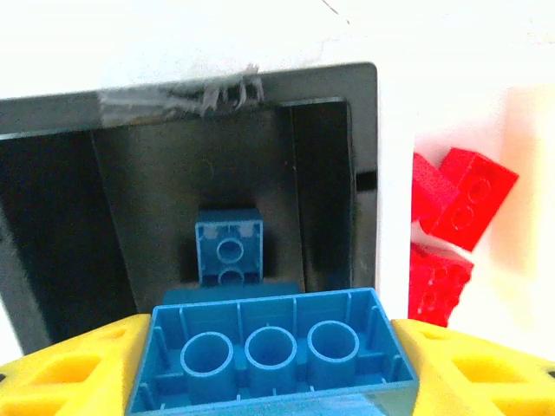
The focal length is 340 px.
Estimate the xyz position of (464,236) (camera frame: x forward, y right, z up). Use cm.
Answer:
(18.1, 10.3, -1.5)

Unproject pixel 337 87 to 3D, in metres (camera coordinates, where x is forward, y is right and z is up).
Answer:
(0.097, 0.019, 0.035)

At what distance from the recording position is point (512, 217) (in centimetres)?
19.6

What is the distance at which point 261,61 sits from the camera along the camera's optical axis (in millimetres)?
162

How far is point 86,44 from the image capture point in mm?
151

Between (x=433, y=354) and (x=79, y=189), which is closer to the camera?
(x=433, y=354)

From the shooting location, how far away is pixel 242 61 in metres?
0.16

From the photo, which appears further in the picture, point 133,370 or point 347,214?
point 347,214

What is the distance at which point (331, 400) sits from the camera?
0.07 m

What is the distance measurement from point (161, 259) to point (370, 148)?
12.9 centimetres

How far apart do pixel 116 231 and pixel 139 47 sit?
9.1cm

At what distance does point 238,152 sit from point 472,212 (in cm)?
12.6

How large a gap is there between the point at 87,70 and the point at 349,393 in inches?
6.54

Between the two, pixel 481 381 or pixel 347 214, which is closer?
pixel 481 381

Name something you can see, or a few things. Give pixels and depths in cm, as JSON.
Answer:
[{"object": "blue brick", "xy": [270, 347], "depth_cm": 8.9}, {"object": "black bin", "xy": [364, 173], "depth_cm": 10.6}]

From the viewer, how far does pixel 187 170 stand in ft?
0.56

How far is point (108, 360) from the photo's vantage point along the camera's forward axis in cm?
6.7

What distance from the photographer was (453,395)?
0.201ft
